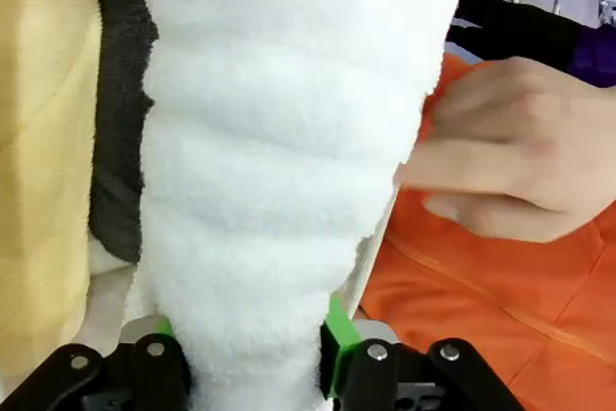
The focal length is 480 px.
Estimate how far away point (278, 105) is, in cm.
9.3
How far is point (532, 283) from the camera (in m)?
0.44
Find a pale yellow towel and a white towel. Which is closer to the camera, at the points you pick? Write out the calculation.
Pale yellow towel: pixel (33, 13), depth: about 16.0 cm
White towel: pixel (293, 72), depth: about 9.2 cm
Compare the depths: 9.2 < 16.0
Closer to the camera: white towel
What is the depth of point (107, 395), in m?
0.10
